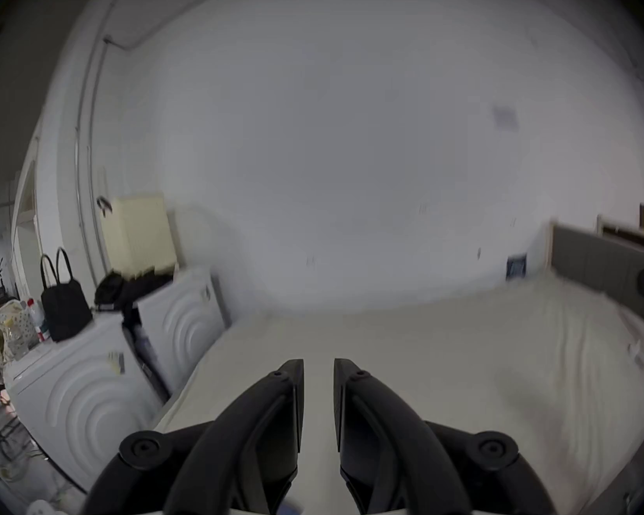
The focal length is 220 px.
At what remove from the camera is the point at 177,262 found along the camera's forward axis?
121.5 cm

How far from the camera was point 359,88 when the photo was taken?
967 millimetres

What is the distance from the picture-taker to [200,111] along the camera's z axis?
1.10 m

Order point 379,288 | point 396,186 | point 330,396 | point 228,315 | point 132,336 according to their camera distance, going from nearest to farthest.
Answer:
point 330,396 → point 132,336 → point 396,186 → point 379,288 → point 228,315

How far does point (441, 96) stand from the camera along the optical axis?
2.979 ft

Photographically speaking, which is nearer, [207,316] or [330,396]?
[330,396]

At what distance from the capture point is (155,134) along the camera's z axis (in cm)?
117.8

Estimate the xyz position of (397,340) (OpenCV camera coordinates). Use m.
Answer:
(0.301, 0.327, 0.804)

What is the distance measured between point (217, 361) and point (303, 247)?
0.73m

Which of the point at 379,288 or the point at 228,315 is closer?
the point at 379,288

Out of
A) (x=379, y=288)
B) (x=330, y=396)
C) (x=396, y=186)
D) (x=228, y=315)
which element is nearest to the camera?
(x=330, y=396)

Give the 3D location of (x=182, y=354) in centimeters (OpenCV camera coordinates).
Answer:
(-66.1, 45.6, 84.9)

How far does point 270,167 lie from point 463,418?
1346 mm

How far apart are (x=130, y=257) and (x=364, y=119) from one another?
141.0 cm

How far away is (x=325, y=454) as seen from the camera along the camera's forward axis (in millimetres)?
390

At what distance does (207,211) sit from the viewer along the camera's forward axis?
1.26 meters

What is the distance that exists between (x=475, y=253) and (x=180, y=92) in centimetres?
221.3

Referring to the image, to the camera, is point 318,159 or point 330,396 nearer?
point 330,396

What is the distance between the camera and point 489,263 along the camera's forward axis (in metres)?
1.09

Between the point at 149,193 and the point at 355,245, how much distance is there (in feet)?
5.07

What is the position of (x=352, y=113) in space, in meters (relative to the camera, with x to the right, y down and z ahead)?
(0.162, -0.762, 1.013)

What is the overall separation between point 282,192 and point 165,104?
122.3cm

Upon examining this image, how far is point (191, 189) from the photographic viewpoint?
123.9cm
